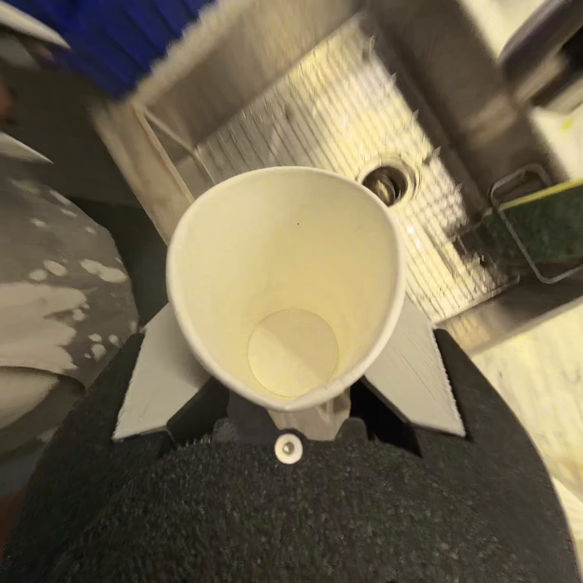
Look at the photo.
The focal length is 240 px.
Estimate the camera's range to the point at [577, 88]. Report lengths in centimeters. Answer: about 9.8 centimeters
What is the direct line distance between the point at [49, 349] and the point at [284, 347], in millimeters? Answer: about 243 millimeters
